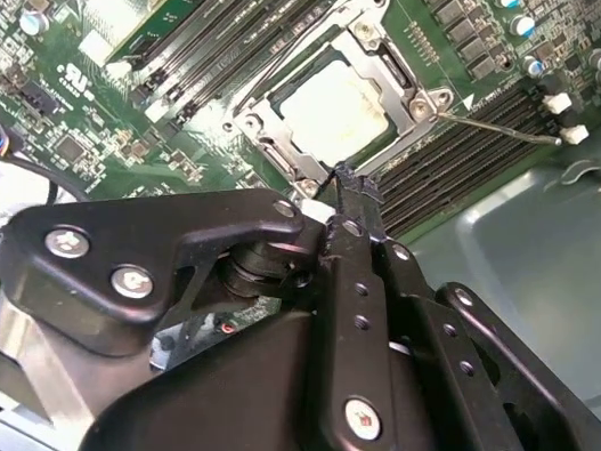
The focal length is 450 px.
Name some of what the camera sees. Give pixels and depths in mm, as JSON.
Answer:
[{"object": "pale square cpu", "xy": [336, 110], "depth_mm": 217}, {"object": "silvery cpu cover", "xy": [384, 71], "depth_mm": 209}, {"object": "thin metal locking lever", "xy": [501, 128], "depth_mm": 224}]

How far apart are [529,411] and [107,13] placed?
0.728 feet

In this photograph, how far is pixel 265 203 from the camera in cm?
11.0

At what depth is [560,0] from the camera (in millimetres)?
195

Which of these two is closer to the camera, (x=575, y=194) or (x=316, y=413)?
(x=316, y=413)

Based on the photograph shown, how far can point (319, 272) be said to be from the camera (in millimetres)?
102

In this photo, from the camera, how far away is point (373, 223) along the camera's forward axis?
0.137m

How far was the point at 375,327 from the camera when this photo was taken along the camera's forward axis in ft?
0.273

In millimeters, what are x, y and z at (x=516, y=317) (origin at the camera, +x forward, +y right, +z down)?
(187, 91, 39)

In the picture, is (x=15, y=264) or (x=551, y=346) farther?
(x=551, y=346)

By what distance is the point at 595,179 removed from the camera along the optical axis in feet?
0.682

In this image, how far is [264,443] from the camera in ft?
0.198

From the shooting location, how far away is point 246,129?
0.745 ft

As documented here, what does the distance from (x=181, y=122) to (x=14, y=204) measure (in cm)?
13.4

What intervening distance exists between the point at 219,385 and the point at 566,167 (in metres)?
0.223

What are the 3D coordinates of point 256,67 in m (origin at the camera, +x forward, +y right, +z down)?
(0.214, -0.021, -0.074)

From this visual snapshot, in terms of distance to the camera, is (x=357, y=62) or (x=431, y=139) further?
(x=431, y=139)

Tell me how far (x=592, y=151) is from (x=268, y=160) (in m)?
0.164
